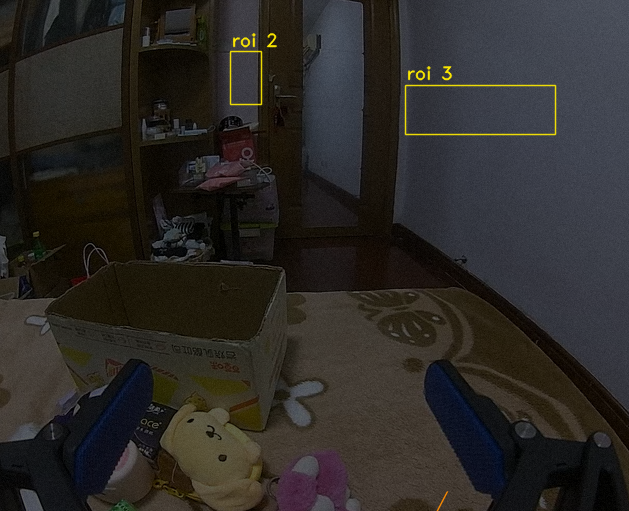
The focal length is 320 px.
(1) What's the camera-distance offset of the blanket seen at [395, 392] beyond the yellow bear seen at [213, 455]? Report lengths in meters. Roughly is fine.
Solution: About 0.1 m
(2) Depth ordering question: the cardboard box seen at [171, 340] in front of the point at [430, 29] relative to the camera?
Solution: Yes
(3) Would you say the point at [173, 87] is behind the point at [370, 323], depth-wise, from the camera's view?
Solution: Yes
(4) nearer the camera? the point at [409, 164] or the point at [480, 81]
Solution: The point at [480, 81]
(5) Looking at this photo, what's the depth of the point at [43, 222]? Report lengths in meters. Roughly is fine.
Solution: About 1.2 m
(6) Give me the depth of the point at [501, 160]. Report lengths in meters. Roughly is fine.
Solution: About 1.2 m
